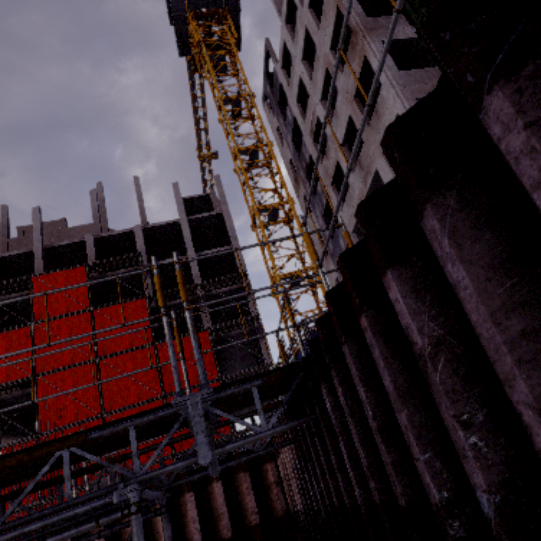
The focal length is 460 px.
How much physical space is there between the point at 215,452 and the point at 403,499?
196cm

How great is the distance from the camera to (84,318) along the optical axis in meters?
37.5

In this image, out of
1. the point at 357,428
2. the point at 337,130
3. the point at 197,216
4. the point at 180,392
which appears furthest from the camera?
the point at 197,216

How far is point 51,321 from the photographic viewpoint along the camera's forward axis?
37.3 m

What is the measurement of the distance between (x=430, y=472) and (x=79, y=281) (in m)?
39.8

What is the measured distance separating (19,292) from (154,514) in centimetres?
4018

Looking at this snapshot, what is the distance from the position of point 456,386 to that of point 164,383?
35639mm

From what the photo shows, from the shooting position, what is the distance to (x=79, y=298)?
38171 mm

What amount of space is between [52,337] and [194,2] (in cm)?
2821

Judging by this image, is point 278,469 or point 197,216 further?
point 197,216

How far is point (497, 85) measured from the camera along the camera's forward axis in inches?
39.6

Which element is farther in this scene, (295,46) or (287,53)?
(287,53)

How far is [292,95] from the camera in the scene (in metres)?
34.7

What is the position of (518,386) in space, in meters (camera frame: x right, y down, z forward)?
(0.69, 0.32, 1.23)

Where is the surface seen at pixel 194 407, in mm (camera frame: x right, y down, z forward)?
(-599, 1129, 4124)

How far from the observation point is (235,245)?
4295 centimetres

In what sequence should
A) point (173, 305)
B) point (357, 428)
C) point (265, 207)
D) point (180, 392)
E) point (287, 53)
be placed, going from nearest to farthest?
1. point (357, 428)
2. point (180, 392)
3. point (265, 207)
4. point (287, 53)
5. point (173, 305)

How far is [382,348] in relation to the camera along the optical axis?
2.26 metres

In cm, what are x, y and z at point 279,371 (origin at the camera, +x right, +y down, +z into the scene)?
(11, 90, 432)

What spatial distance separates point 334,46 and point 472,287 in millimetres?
28294

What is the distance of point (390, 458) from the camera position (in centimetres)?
253

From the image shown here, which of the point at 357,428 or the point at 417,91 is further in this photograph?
the point at 417,91

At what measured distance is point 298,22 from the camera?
29.4m
